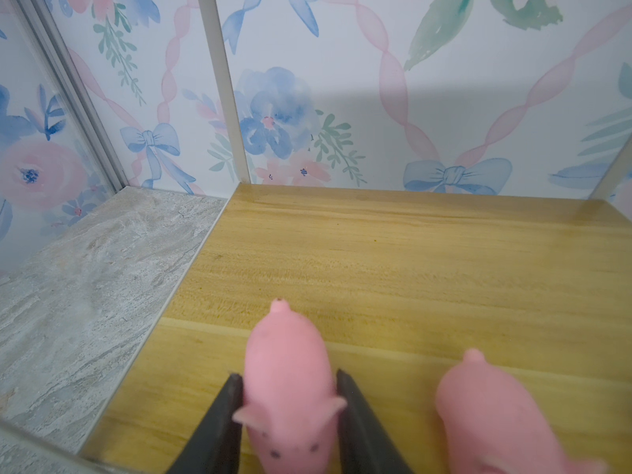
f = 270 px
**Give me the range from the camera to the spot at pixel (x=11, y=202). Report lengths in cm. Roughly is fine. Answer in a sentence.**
In camera coordinates, the spot at pixel (x=11, y=202) has a depth of 41 cm.

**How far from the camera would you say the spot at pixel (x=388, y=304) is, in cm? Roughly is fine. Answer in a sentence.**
The spot at pixel (x=388, y=304) sits 15 cm from the camera.

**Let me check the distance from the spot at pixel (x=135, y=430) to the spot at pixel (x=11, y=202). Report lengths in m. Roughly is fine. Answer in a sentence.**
The 3D distance between the spot at pixel (x=135, y=430) and the spot at pixel (x=11, y=202) comes to 0.57 m.

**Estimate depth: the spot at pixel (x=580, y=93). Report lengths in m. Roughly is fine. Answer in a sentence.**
The camera is separated from the spot at pixel (x=580, y=93) by 0.35 m.

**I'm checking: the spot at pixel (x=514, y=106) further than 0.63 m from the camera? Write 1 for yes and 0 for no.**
0

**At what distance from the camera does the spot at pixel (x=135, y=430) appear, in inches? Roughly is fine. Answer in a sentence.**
Seen from the camera, the spot at pixel (x=135, y=430) lies at a depth of 4 in.

